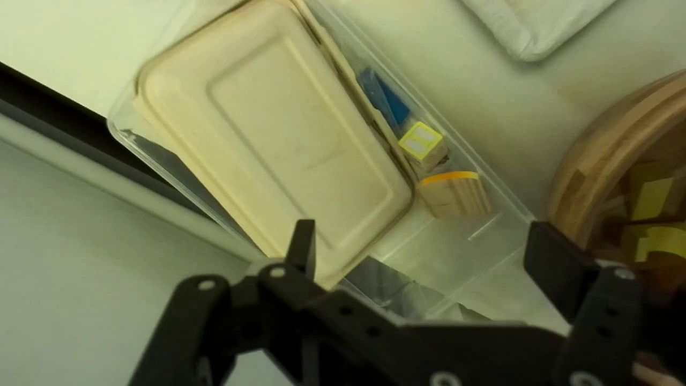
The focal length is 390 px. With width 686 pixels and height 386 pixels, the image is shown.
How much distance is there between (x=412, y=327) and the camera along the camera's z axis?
9.3 centimetres

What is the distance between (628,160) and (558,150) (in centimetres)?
14.1

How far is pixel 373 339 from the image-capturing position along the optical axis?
0.268 ft

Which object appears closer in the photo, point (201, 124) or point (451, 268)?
point (201, 124)

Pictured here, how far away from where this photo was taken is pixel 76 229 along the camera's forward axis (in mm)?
404

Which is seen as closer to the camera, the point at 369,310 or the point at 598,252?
the point at 369,310

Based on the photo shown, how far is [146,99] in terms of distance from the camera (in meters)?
0.285

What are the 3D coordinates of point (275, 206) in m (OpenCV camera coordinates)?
(-0.056, 0.009, 0.314)

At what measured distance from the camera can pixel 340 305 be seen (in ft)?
0.302

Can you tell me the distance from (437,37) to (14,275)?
0.429 metres

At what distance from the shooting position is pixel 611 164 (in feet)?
0.911

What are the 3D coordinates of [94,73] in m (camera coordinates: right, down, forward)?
(-0.270, -0.130, 0.423)

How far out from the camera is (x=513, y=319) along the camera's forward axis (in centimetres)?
48.9

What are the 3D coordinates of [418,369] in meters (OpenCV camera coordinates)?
(0.013, 0.032, 0.071)

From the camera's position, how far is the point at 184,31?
0.292 meters

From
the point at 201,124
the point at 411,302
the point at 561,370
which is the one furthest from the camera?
the point at 411,302

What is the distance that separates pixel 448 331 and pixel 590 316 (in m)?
0.032

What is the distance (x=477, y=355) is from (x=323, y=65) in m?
0.247

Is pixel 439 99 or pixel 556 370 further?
pixel 439 99

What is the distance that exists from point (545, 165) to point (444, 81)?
0.142 meters

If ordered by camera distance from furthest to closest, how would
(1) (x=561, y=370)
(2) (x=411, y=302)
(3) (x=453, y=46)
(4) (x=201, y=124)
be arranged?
(2) (x=411, y=302) → (3) (x=453, y=46) → (4) (x=201, y=124) → (1) (x=561, y=370)

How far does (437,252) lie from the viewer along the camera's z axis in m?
0.461

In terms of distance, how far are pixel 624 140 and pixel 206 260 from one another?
41.9cm
